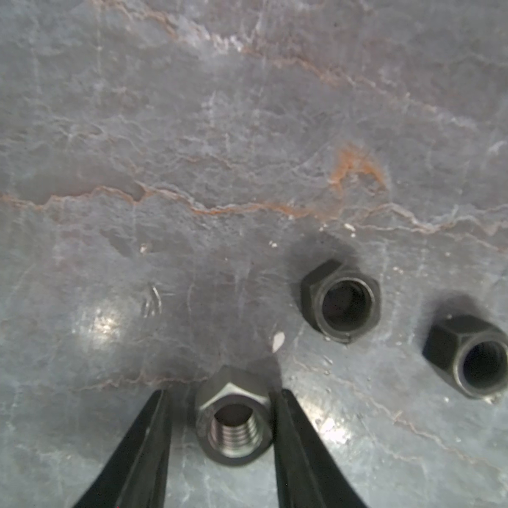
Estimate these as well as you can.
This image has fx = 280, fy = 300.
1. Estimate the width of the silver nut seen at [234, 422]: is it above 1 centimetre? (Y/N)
Y.
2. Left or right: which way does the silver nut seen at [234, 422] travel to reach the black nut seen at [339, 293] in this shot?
right
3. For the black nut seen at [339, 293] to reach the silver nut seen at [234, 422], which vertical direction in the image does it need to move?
down
